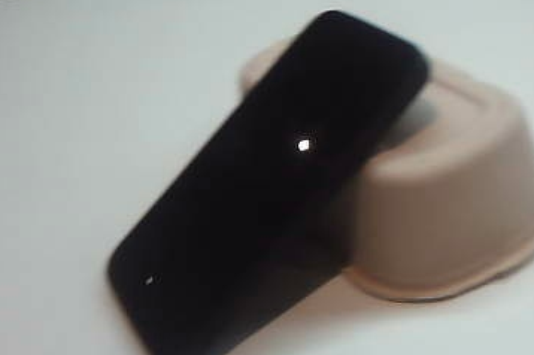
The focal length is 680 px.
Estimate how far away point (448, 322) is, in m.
0.267
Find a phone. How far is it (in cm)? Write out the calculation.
Position in the image: (199, 276)
Edges: (148, 348), (408, 43)
Apparent span = sqrt((408 - 148)^2 + (348 - 43)^2) = 401 px
Physical span: about 16.4 cm
Distance = focal length * physical span / apparent span = 680 * 16.4 / 401 = 27.8 cm
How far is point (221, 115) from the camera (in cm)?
42.2
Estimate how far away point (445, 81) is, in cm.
31.9
